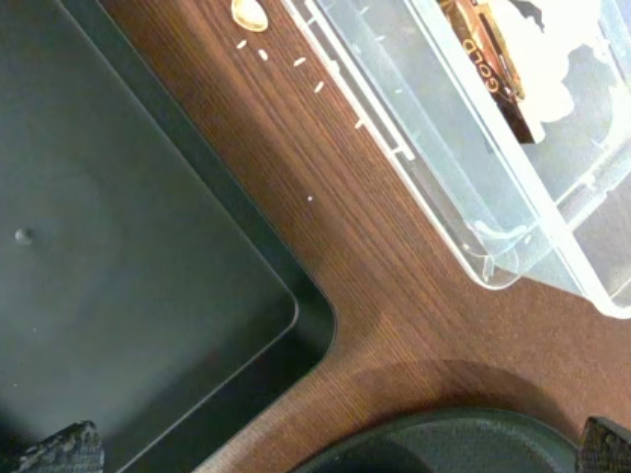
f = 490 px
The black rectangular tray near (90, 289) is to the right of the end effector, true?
No
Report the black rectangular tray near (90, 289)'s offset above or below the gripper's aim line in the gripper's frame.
Down 44 mm
